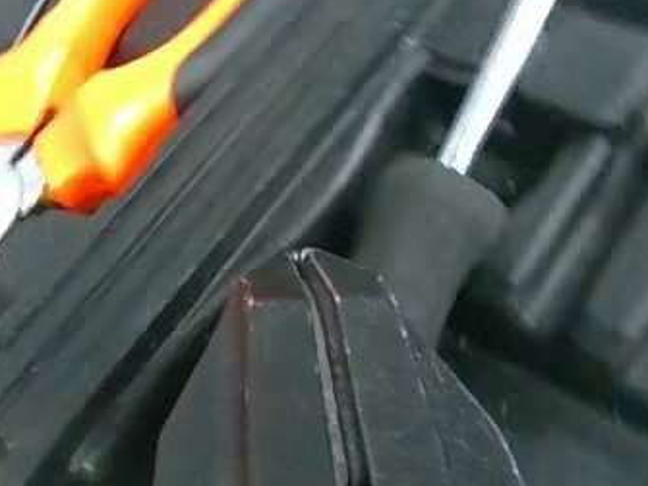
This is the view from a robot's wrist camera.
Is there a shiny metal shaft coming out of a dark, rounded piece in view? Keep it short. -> Yes, at upper right
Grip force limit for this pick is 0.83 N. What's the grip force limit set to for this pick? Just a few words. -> 0.83 N
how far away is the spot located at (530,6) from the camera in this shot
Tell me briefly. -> 0.123 m or so.
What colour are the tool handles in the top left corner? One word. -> Orange
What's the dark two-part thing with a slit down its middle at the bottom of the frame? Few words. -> The gripper's jaws
